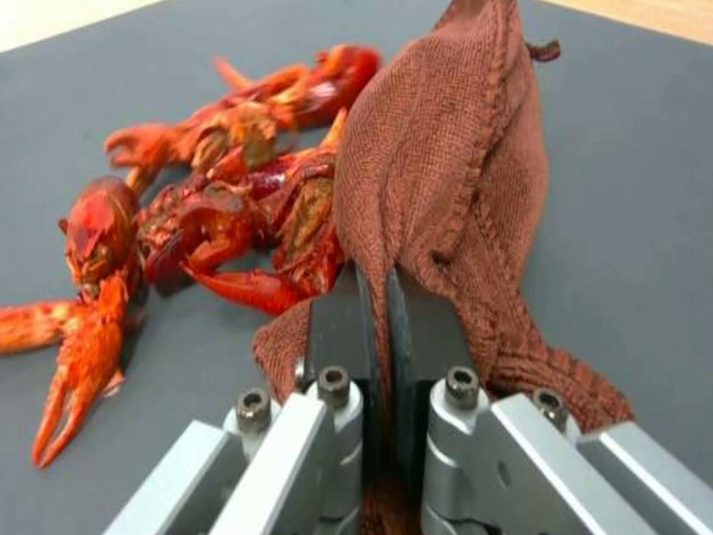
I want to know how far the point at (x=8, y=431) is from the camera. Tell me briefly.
About 0.127 metres.
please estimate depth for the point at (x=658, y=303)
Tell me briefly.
Around 0.146 metres.
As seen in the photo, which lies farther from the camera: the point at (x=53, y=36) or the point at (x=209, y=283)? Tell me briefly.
The point at (x=53, y=36), it's more distant.
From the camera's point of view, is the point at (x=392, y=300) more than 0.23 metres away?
No
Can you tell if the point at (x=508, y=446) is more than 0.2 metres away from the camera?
No
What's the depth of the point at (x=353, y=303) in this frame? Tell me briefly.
The point at (x=353, y=303) sits about 0.111 metres away.
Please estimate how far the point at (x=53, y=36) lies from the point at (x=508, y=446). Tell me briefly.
Looks like 0.462 metres.
